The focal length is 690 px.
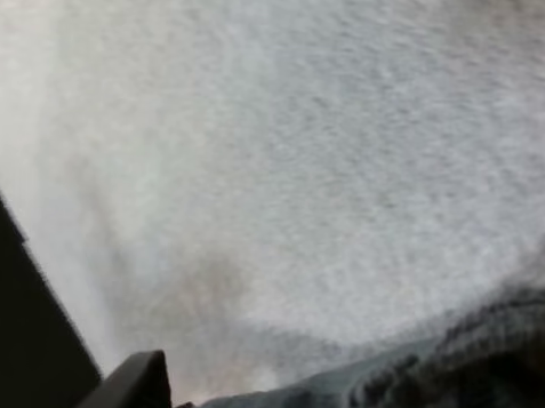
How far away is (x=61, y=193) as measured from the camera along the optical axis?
1.622ft

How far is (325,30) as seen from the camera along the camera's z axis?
0.214m

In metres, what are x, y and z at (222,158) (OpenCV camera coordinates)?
(-0.021, -0.019, 0.298)

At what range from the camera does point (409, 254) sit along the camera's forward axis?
0.747 ft

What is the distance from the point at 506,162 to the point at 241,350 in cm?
22.1

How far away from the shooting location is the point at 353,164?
0.756ft

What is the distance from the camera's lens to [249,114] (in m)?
0.267

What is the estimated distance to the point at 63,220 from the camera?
51.8cm

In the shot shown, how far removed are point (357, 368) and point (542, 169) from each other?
0.442 ft

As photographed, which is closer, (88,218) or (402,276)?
(402,276)

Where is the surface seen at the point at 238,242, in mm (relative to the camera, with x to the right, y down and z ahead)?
(-16, 18, 320)

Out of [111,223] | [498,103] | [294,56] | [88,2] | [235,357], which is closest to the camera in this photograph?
[498,103]

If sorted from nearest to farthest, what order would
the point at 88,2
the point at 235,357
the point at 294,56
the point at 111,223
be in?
the point at 294,56, the point at 88,2, the point at 235,357, the point at 111,223

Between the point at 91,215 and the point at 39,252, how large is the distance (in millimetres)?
176

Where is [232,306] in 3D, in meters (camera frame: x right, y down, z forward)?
(-0.020, 0.053, 0.354)

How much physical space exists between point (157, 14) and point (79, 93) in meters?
0.118

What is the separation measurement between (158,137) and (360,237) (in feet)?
0.437

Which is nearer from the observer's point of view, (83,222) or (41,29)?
(41,29)

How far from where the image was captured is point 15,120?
502mm

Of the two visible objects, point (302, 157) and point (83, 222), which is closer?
point (302, 157)

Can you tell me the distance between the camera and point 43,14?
1.244 ft

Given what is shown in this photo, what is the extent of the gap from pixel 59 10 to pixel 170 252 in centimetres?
13.7

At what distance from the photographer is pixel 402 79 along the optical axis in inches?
7.81
